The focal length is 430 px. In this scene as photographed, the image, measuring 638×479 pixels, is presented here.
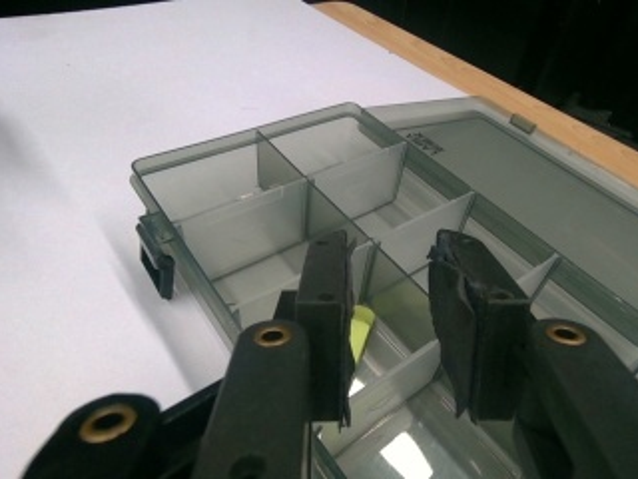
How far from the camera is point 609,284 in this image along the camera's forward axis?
21.7cm

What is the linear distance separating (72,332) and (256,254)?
0.272ft

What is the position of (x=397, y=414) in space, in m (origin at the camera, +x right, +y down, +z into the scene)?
(0.031, 0.068, 0.166)

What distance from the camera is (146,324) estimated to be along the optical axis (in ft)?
0.630

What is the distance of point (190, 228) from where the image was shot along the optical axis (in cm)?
18.1

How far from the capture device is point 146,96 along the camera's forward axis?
1.077 feet

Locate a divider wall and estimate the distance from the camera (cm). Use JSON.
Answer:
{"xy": [401, 372], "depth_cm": 13.8}

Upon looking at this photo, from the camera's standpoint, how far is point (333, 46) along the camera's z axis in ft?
1.373

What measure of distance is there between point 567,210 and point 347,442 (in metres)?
0.202

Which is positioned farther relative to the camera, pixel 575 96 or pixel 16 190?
pixel 575 96

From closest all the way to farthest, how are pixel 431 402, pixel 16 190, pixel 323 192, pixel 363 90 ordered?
1. pixel 431 402
2. pixel 323 192
3. pixel 16 190
4. pixel 363 90

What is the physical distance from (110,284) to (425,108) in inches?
9.36

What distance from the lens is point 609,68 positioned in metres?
1.654

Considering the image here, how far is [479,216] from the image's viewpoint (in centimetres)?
20.5

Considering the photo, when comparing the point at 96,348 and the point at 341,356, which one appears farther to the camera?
the point at 96,348

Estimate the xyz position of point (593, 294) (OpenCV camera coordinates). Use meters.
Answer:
(0.111, 0.022, 0.166)

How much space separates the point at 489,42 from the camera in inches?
53.58

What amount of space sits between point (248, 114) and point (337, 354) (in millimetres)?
275
